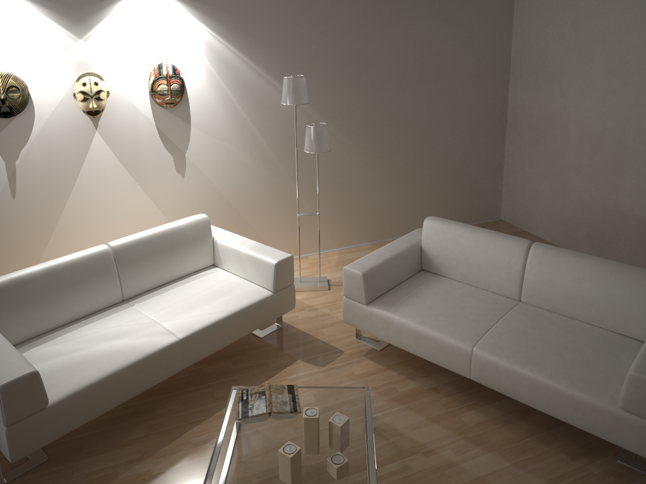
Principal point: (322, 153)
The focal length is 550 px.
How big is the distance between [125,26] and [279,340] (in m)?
2.45

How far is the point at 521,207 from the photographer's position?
548cm

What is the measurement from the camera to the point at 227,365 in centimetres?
340

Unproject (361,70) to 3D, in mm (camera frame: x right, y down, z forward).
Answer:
(331, -718, 4787)

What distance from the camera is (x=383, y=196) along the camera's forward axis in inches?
203

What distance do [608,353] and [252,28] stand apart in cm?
321

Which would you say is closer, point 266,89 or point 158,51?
point 158,51

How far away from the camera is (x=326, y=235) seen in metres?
5.00

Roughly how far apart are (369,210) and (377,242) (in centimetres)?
34

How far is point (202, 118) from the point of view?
4.33m

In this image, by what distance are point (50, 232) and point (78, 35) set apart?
1.45 meters

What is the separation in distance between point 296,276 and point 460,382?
1.72 meters

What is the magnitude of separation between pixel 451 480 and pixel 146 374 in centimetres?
158

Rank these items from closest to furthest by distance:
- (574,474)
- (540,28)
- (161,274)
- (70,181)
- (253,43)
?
(574,474) < (161,274) < (70,181) < (253,43) < (540,28)

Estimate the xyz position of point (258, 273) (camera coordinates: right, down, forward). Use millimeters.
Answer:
(-419, 778, 3576)

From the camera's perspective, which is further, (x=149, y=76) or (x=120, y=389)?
(x=149, y=76)

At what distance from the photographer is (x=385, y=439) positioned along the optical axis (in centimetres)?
278

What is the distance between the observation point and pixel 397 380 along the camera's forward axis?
3.23 m

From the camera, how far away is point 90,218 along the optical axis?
4.16 meters

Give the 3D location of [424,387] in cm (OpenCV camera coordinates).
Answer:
(58, 134, 316)

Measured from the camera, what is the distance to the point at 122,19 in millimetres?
3950

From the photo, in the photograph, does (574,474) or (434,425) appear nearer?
(574,474)

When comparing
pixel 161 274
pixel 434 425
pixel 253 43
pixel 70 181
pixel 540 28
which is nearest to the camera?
pixel 434 425
